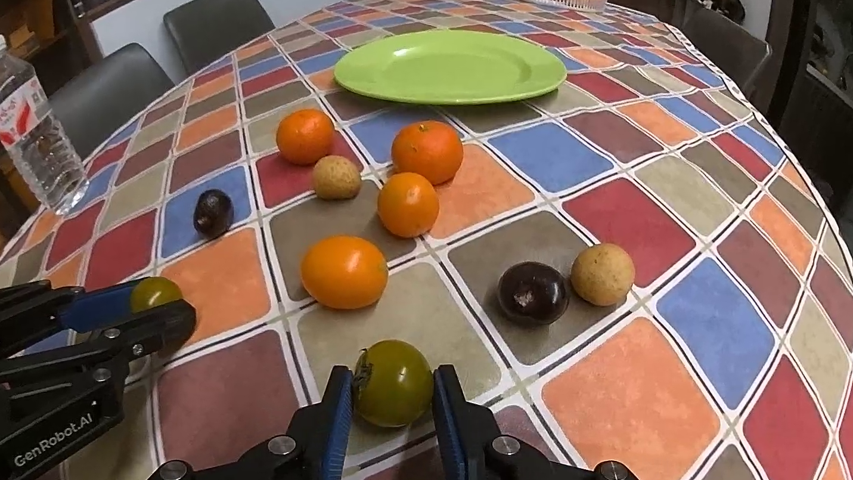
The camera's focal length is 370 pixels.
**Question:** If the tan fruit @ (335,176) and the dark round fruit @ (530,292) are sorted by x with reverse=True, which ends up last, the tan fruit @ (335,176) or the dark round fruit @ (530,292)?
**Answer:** the tan fruit

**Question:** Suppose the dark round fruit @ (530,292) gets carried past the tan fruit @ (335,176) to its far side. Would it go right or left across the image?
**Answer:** left

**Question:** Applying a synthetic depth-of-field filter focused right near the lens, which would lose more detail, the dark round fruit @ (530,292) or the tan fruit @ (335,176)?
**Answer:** the tan fruit

